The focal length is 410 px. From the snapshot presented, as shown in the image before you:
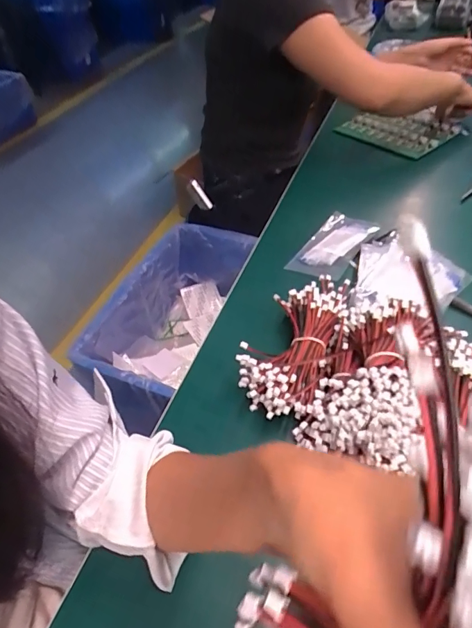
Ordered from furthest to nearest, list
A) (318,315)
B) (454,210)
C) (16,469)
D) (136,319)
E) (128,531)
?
1. (136,319)
2. (454,210)
3. (318,315)
4. (128,531)
5. (16,469)

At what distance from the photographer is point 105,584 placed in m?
0.341

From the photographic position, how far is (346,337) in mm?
427

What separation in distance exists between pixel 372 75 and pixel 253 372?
1.829 feet

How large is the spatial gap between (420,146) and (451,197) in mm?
184

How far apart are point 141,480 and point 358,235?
1.461 feet

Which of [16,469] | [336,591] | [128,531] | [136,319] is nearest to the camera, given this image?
[336,591]

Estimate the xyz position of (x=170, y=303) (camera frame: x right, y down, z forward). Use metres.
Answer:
(-0.149, -0.024, 0.943)

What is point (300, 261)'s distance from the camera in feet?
1.881

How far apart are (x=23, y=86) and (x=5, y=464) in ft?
8.697

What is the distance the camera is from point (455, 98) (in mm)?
755

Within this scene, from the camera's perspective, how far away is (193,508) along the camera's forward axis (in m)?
0.245

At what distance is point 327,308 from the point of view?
0.456m

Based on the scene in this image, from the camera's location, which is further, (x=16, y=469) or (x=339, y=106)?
(x=339, y=106)

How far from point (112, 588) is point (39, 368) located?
0.206 m

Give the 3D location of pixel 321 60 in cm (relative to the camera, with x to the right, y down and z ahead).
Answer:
(13.8, -41.3, 67.6)

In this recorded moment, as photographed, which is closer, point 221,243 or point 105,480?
point 105,480

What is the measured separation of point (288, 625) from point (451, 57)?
974 millimetres

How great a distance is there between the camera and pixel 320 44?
2.039 feet

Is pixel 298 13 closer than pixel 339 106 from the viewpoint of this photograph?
Yes

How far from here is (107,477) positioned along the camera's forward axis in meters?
0.293

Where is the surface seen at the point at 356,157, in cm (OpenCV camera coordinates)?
(23.5, -30.5, 80.9)

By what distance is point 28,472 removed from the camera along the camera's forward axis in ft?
0.791
